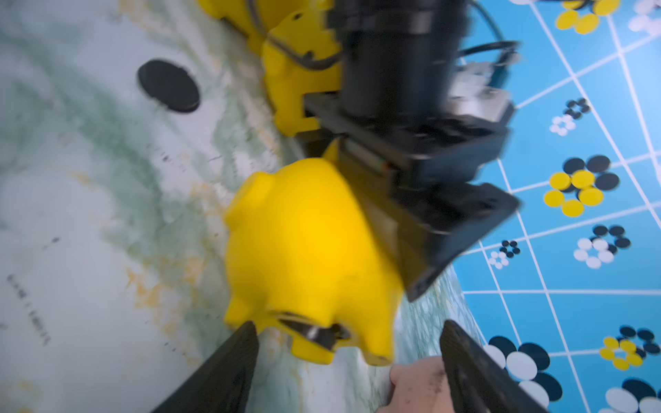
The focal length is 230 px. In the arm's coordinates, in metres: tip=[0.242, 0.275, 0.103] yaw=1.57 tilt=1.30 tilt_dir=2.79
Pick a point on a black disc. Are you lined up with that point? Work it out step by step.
Black disc: pixel (166, 82)
Going straight down, the gripper lands at: (325, 336)
Offset right in the image ~ -0.100 m
Offset up in the image ~ 0.136 m
Image right, in the arm's axes = (cos(yaw), sin(yaw)) = (cos(1.57), sin(1.57)) = (0.001, 1.000)
Image up, in the arm's axes = (-sin(yaw), cos(yaw)) = (-1.000, 0.001)
Move = offset right * image right + offset up * image up = -0.100 * (0.001, 1.000) + 0.136 * (-1.000, 0.001) = (-0.136, -0.100) m
New position = tip + move = (0.242, 0.275) + (-0.136, -0.100) = (0.106, 0.175) m
Length of the move = sqrt((-0.136)**2 + (-0.100)**2) = 0.169 m
Lined up (within 0.02 m)? 0.169 >= 0.02, so no
